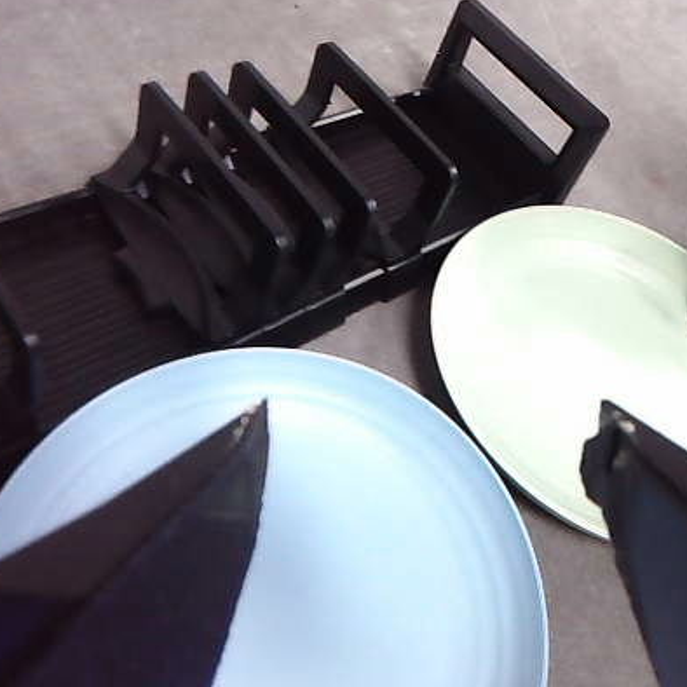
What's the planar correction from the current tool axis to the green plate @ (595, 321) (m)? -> 0.091 m right, 0.111 m down
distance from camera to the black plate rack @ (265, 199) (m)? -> 0.346 m
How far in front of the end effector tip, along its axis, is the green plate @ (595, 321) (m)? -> 0.291 m
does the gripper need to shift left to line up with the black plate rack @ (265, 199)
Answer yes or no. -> Yes
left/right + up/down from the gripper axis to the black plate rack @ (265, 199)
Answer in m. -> 0.073 m left, 0.021 m down
